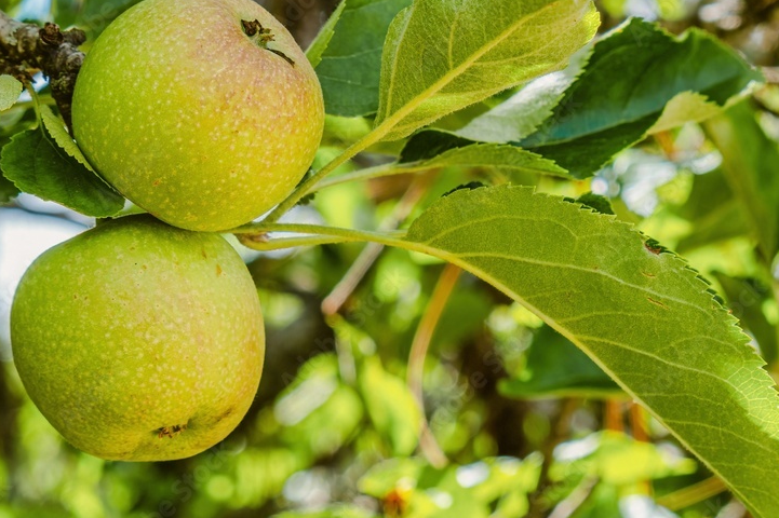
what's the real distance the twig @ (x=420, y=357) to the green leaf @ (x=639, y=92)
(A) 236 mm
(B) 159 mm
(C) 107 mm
A
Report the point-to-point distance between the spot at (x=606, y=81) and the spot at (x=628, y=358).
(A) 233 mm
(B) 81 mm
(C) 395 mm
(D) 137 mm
B
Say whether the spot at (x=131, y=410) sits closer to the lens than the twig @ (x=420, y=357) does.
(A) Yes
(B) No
A
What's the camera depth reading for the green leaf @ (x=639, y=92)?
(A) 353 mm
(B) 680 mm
A
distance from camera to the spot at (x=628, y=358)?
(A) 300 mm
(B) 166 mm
A
